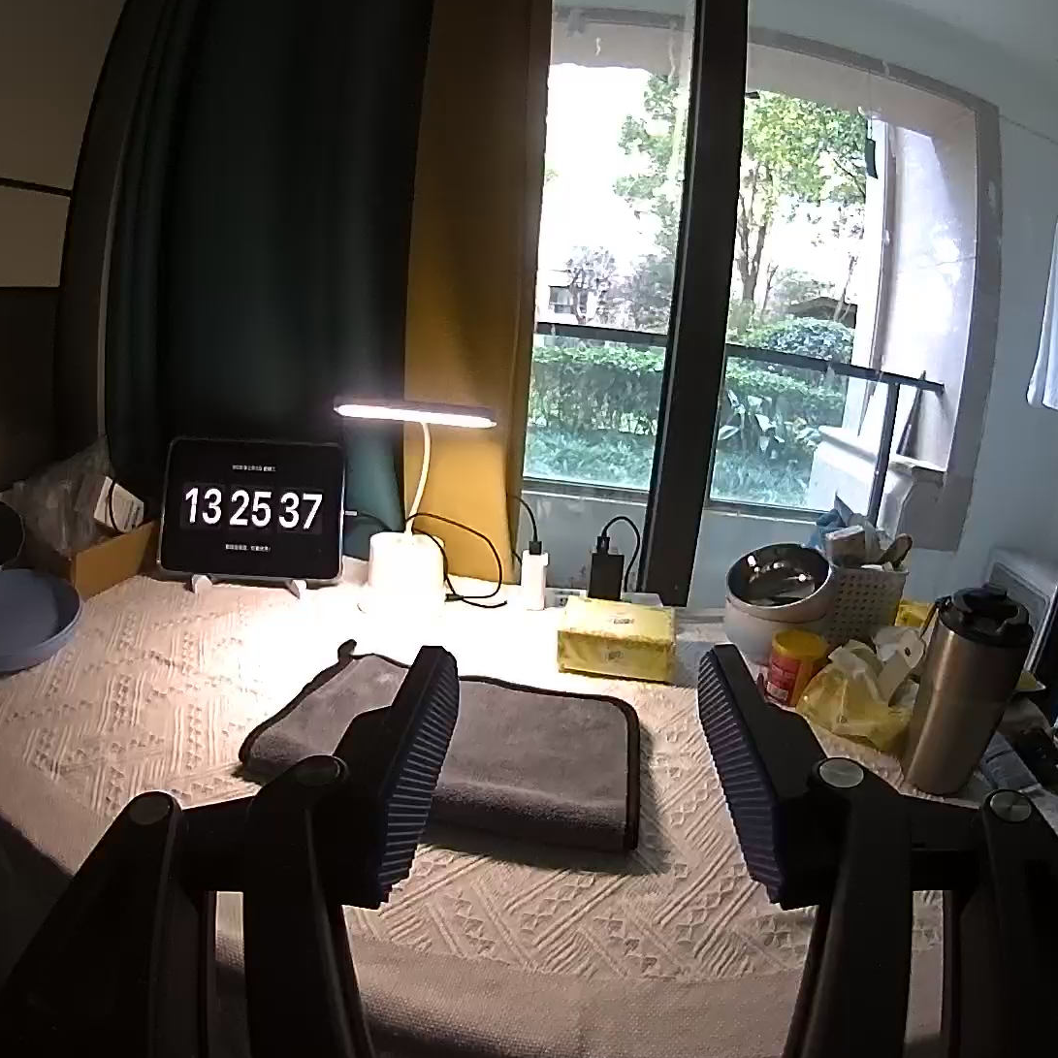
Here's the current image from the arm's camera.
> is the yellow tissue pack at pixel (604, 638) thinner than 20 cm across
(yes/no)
yes
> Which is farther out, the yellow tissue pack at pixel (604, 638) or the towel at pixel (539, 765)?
yellow tissue pack
